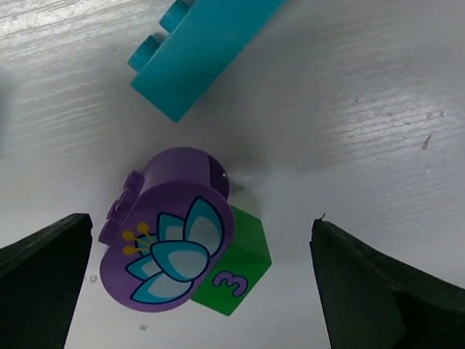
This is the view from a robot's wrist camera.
[request] Can you estimate how long the purple lego at column 167, row 232 is?
(1) 68 millimeters
(2) 101 millimeters
(3) 31 millimeters
(4) 46 millimeters
[reply] (1)
[request] Check whether the width of the purple lego at column 167, row 232 is under 70 millimeters.
(1) No
(2) Yes
[reply] (2)
[request] How far from the camera would you say the green lego at column 243, row 263 is?
(1) 158 millimeters
(2) 317 millimeters
[reply] (1)
[request] Estimate the distance from the camera to the purple lego at column 167, row 232.
(1) 149 millimeters
(2) 101 millimeters
(3) 325 millimeters
(4) 220 millimeters
[reply] (1)
